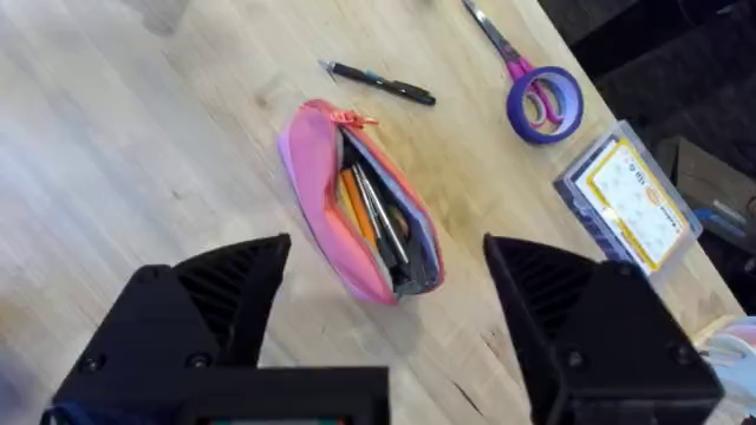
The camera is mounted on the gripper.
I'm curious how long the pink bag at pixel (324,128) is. About 0.222 m, I think.
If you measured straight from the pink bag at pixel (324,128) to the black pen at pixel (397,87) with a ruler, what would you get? Estimated: 0.147 m.
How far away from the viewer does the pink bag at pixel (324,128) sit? Roughly 0.399 m.
